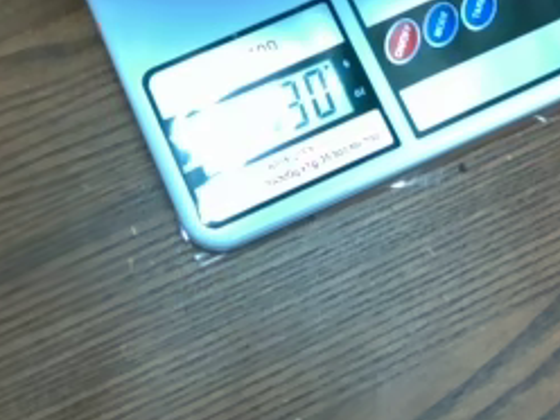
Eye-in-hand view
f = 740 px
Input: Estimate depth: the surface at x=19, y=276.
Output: Its depth is about 24.0 cm.
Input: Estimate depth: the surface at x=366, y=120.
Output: Its depth is about 23.6 cm.
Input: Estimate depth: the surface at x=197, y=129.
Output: Its depth is about 23.3 cm.
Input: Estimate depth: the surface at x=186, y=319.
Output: Its depth is about 23.9 cm.
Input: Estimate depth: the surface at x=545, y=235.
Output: Its depth is about 24.7 cm.
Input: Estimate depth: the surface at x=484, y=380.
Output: Its depth is about 23.8 cm.
